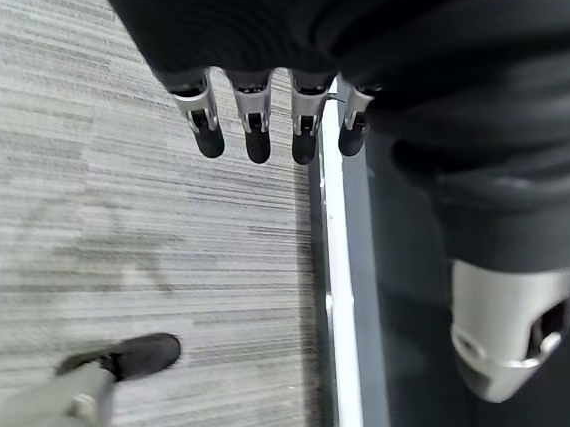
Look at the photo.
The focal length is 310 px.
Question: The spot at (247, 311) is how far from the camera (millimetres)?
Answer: 656 millimetres

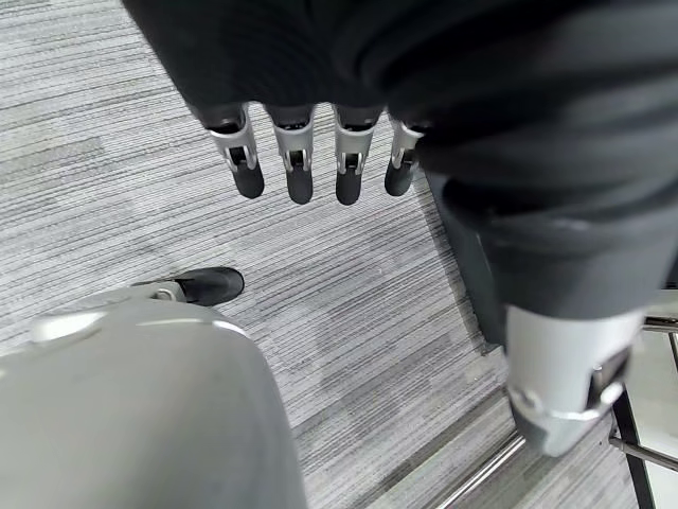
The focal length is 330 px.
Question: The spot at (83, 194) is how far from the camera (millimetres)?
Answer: 538 millimetres

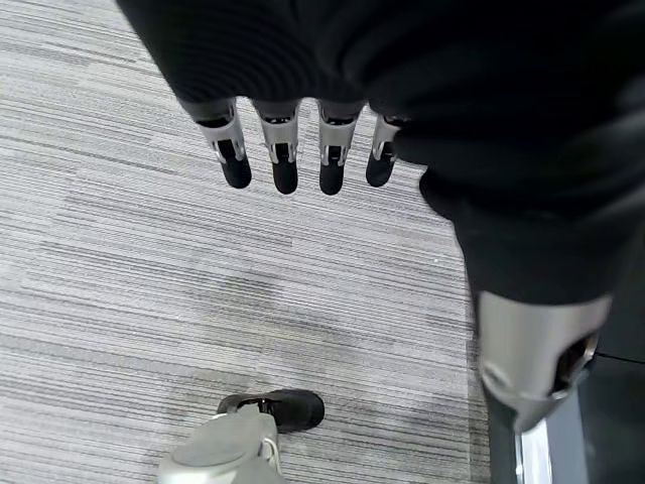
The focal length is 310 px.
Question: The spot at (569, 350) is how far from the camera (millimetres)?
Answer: 43 millimetres

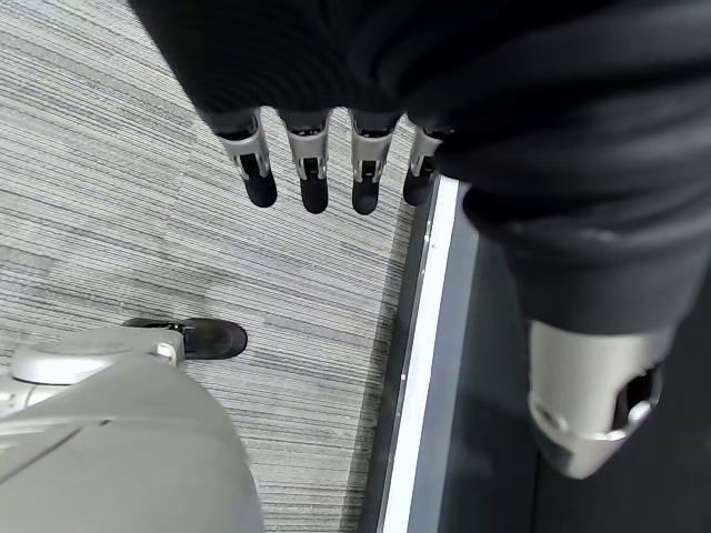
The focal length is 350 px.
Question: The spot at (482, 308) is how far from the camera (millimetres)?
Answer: 679 millimetres

